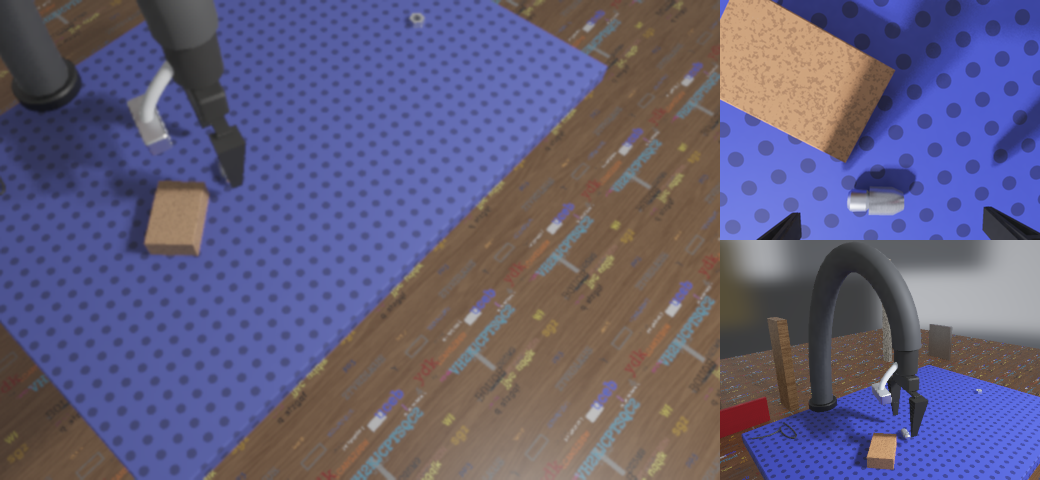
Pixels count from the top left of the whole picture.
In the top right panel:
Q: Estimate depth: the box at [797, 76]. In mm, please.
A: It's about 91 mm away.
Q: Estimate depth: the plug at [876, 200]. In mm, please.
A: It's about 110 mm away.
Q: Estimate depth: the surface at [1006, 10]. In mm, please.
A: It's about 121 mm away.
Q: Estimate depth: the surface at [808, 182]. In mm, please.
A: It's about 124 mm away.
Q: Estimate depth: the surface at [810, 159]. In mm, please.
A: It's about 123 mm away.
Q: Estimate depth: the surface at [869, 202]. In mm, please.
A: It's about 110 mm away.
